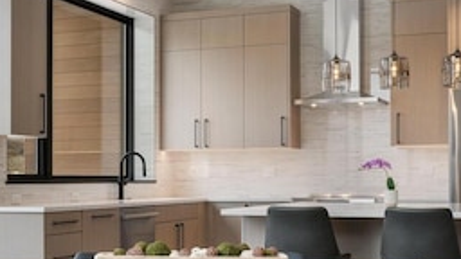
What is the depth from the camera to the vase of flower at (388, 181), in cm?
477.7
